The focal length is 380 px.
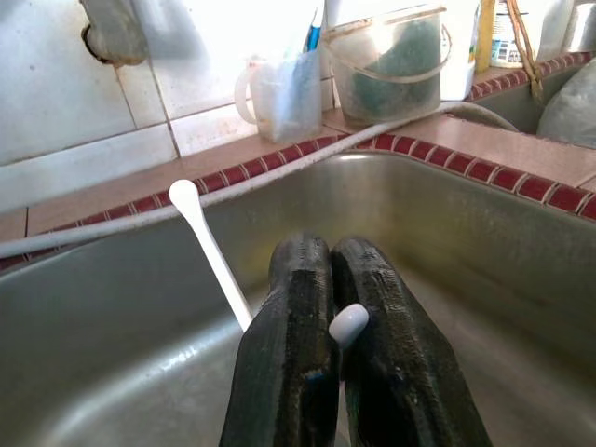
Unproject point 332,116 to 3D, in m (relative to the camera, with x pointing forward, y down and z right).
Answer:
(0.389, -0.110, 0.034)

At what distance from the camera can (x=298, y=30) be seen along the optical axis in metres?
0.318

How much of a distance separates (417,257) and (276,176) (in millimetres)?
156

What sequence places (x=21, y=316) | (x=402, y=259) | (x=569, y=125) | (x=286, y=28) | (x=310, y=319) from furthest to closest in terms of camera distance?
(x=569, y=125) > (x=402, y=259) > (x=286, y=28) > (x=21, y=316) > (x=310, y=319)

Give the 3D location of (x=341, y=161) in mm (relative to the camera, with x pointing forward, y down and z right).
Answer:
(353, -57, 38)

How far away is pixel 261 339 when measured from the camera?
62mm

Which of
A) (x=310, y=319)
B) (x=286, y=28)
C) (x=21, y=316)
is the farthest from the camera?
(x=286, y=28)

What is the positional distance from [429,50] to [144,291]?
0.328 metres

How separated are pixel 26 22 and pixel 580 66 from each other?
669 millimetres

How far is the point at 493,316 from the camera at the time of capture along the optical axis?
310 millimetres

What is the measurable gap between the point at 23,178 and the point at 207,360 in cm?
22.0

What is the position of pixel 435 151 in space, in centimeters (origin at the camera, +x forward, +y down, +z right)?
(32.0, -6.1, 11.6)

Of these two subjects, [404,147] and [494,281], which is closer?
[494,281]

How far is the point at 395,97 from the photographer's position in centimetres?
34.2

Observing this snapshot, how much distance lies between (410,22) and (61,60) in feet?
0.939

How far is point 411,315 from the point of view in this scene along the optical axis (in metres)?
0.065

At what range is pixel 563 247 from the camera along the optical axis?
0.803ft

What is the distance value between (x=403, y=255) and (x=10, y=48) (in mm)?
365

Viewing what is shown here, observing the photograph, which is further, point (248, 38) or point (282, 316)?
point (248, 38)

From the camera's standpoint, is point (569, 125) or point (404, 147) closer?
point (404, 147)

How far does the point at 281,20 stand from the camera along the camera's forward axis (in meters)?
0.348

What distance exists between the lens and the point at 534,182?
10.15 inches

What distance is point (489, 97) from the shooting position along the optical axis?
1.529 ft
